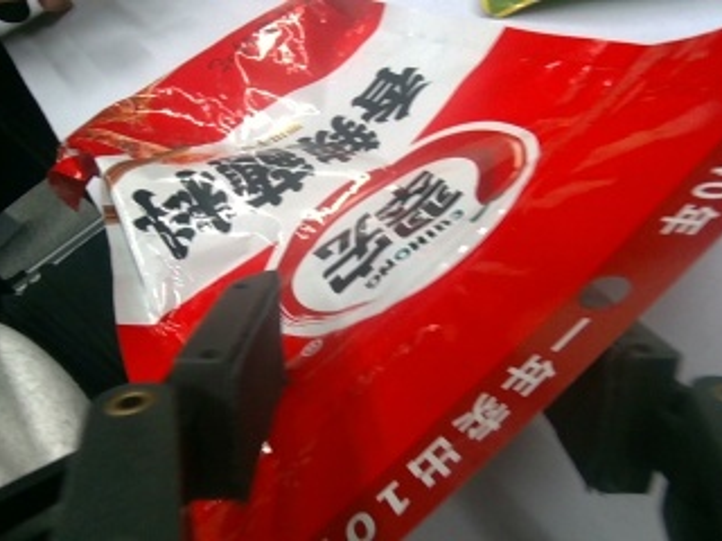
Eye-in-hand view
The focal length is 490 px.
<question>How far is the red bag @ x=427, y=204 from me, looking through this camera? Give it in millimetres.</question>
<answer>125</answer>
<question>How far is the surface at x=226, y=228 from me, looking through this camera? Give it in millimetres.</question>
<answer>147</answer>
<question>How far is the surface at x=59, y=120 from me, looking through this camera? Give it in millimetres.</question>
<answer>259</answer>
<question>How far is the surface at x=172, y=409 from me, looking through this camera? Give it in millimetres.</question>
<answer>60</answer>
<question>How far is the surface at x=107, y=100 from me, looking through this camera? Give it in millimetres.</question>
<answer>256</answer>
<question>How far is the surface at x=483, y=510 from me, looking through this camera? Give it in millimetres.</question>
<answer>108</answer>
